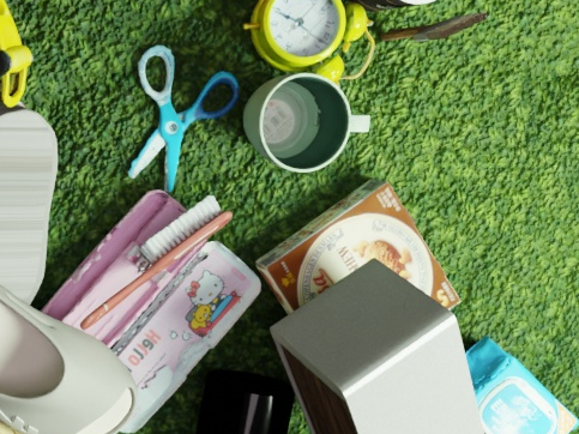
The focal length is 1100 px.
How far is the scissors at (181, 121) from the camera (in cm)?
102.4
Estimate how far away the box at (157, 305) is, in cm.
104.4
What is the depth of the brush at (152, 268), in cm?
99.7
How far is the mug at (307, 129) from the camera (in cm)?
99.2
